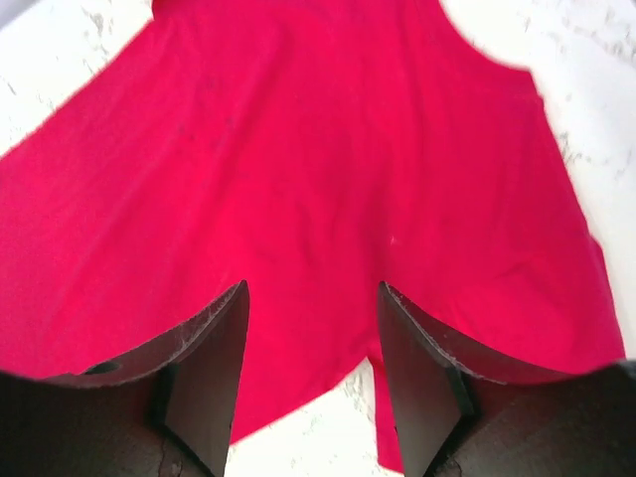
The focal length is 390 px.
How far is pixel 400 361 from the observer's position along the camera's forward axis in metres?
0.107

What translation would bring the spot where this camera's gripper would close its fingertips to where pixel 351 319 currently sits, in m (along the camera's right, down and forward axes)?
(0.032, 0.047, 0.180)

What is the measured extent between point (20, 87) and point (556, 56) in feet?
1.951

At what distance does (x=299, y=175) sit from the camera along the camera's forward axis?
35.4 cm

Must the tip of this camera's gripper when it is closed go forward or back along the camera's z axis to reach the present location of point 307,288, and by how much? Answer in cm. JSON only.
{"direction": "forward", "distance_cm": 19.5}

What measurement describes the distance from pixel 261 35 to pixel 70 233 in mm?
301

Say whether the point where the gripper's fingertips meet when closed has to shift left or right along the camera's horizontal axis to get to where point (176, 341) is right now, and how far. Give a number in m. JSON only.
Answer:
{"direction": "left", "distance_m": 0.031}

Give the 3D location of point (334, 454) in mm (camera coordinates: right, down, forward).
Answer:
(15, 183, 329)

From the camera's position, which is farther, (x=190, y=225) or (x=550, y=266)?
(x=190, y=225)

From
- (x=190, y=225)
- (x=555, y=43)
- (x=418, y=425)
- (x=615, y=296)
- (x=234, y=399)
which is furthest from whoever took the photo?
(x=190, y=225)

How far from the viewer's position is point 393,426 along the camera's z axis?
311 mm

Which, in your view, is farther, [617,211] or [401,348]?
[617,211]

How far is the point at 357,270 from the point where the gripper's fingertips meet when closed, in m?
0.185

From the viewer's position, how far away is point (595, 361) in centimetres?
27.8

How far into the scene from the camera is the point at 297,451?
1.109 ft

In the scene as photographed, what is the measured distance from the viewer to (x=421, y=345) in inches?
3.45

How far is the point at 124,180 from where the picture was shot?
0.417 metres

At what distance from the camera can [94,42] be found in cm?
45.5

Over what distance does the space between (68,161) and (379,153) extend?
1.186 feet

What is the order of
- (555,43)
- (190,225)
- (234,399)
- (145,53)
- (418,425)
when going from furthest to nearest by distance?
1. (145,53)
2. (190,225)
3. (555,43)
4. (234,399)
5. (418,425)

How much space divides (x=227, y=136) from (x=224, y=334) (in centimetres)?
30.9

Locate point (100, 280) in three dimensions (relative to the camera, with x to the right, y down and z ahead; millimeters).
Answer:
(-231, 44, 413)

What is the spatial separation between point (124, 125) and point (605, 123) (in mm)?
453

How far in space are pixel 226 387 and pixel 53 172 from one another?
46.0 centimetres

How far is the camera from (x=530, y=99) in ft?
1.008

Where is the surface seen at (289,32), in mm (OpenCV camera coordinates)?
(-26, -200, 372)

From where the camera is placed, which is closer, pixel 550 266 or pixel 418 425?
pixel 418 425
